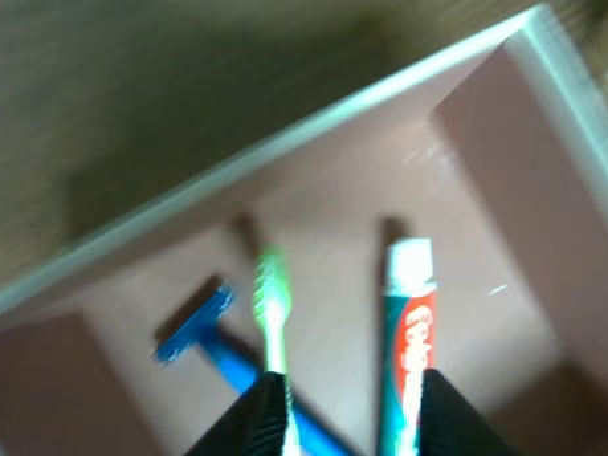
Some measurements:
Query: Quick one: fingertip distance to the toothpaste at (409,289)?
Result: 98 millimetres.
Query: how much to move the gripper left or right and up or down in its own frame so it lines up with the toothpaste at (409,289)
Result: Right 30 millimetres / down 30 millimetres.
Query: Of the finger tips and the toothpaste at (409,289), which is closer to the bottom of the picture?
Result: The finger tips.
